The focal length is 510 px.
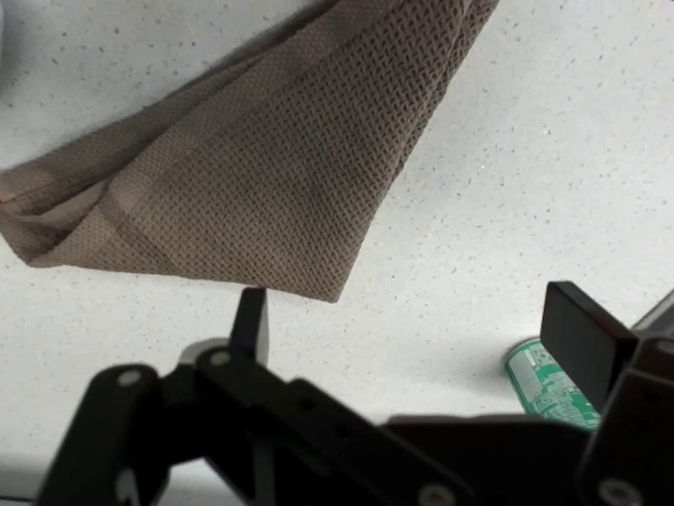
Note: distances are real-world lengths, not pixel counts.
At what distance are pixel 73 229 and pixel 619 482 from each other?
11.79 inches

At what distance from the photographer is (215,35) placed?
0.263 metres

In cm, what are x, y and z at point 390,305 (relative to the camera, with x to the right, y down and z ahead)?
(4.2, 4.1, 40.9)

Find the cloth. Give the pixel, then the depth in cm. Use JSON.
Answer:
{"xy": [277, 175], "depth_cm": 31.2}

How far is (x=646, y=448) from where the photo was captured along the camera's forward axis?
7.9cm

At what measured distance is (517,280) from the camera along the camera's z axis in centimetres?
40.7

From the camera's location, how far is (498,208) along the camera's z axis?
36.0 centimetres

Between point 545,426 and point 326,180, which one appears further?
point 326,180

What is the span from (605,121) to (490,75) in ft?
0.282

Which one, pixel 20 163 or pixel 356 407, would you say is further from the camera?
pixel 356 407

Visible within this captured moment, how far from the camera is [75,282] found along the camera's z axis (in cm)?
35.8

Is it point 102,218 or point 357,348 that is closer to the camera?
point 102,218

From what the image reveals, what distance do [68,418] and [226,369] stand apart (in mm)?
431

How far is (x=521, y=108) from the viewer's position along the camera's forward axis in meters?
0.313

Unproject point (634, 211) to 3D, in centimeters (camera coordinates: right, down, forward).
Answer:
(21.1, -3.0, 37.6)

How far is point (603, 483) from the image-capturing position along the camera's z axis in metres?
0.072

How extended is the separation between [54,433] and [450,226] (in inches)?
15.87

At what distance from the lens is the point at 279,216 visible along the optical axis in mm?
326
